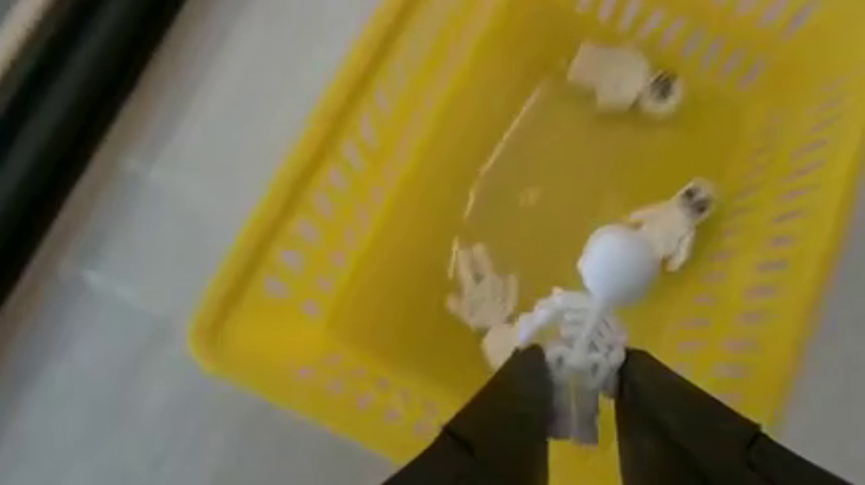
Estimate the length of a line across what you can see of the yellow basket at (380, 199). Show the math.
Actual span ≈ 11.3 cm
Edge pixels: (338, 73), (818, 300)
Span in pixels = sqrt((818 - 338)^2 + (300 - 73)^2) = 531 px
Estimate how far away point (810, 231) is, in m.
0.146
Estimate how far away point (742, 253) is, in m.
0.170
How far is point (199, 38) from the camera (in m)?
0.193
